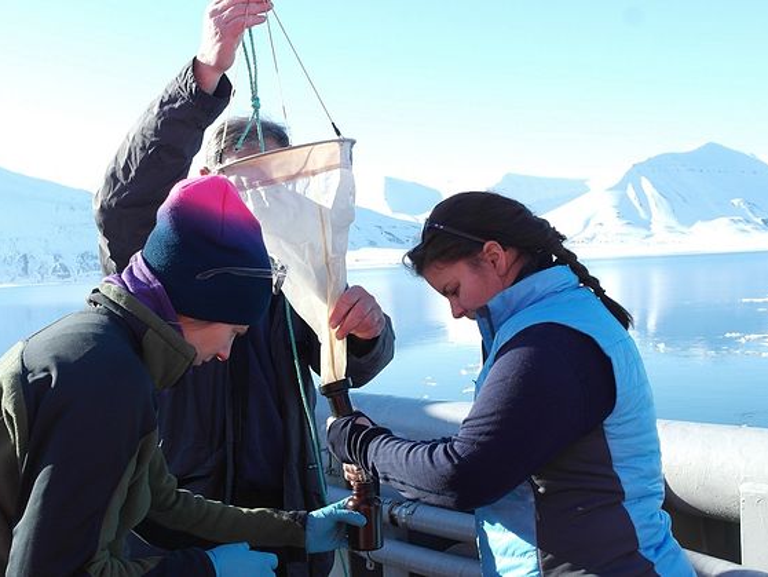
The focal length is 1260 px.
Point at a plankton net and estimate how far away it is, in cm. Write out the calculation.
Location: (304, 229)
Edges: (288, 149), (335, 380)
Size in the image = sqrt((335 - 288)^2 + (380 - 149)^2) = 236 px
Actual size ≈ 43.3 cm
Distance = focal length * actual size / size in the image = 1260 * 43.3 / 236 = 231.2 cm
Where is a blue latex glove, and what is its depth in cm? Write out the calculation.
Location: (329, 528)
Edges: (304, 546), (355, 511)
Size in the image = sqrt((355 - 304)^2 + (546 - 511)^2) = 62 px
Actual size ≈ 11.3 cm
Distance = focal length * actual size / size in the image = 1260 * 11.3 / 62 = 229.6 cm
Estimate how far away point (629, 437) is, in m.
2.028
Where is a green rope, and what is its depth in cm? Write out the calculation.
Location: (306, 404)
Edges: (284, 296), (325, 500)
Size in the image = sqrt((325 - 284)^2 + (500 - 296)^2) = 208 px
Actual size ≈ 41.2 cm
Distance = focal length * actual size / size in the image = 1260 * 41.2 / 208 = 249.6 cm
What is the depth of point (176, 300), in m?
1.936
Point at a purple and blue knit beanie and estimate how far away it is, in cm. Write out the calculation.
Location: (209, 254)
Edges: (180, 181), (240, 324)
Size in the image = sqrt((240 - 180)^2 + (324 - 181)^2) = 155 px
Actual size ≈ 23.9 cm
Distance = focal length * actual size / size in the image = 1260 * 23.9 / 155 = 194.3 cm
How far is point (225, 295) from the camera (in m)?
1.950
